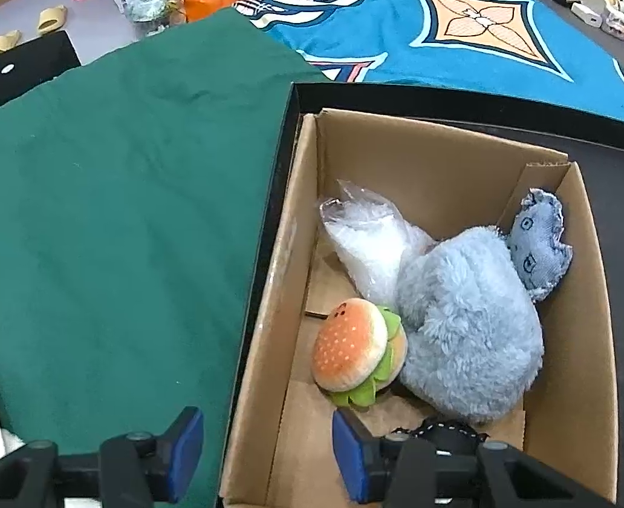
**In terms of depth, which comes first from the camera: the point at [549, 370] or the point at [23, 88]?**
point at [549, 370]

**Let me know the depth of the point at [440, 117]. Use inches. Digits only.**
13.8

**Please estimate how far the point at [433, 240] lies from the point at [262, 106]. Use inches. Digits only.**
7.5

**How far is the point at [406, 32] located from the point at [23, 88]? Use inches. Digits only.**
31.9

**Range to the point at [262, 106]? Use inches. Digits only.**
14.5

